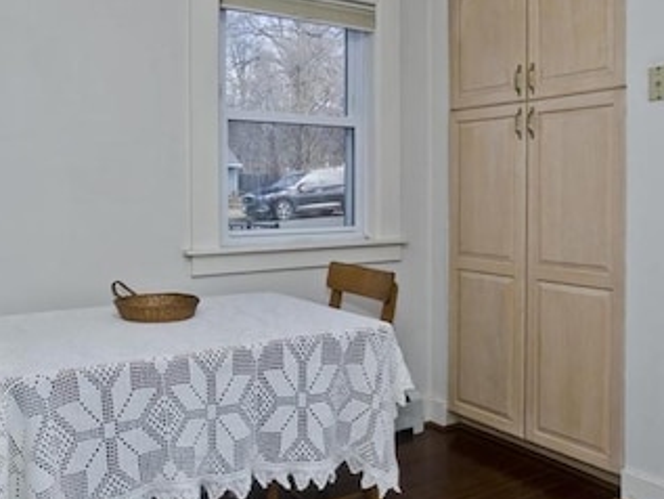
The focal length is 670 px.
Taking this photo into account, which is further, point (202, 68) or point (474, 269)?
point (474, 269)

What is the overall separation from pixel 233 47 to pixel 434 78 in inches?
42.2

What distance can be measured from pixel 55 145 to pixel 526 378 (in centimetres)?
216

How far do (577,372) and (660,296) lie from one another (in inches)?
20.0

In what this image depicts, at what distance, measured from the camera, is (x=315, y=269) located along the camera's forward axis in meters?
3.06

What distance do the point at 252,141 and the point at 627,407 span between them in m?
1.86

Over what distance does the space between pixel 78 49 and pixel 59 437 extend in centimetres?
147

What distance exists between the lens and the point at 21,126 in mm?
2346

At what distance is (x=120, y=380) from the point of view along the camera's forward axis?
65.2 inches

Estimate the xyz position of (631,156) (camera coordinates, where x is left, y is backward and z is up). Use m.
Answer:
(-1.12, -2.51, 0.35)

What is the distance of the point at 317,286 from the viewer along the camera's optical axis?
10.1 ft

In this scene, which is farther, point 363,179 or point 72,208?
point 363,179

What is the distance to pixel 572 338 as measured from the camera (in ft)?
9.19

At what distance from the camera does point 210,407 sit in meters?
1.79

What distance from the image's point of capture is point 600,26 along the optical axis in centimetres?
259

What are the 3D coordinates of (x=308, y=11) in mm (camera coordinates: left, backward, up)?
(104, -2948, 1066)

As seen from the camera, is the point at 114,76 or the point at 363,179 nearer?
the point at 114,76

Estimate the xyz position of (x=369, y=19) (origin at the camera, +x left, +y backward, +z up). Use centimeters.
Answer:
(-18, -313, 109)

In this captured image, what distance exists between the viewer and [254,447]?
188 centimetres

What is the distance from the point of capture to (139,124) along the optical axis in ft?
8.44

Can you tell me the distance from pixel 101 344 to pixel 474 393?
200 cm

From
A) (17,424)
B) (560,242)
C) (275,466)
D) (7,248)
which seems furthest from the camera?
(560,242)

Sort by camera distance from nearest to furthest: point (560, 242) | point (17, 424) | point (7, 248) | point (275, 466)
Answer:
point (17, 424) → point (275, 466) → point (7, 248) → point (560, 242)
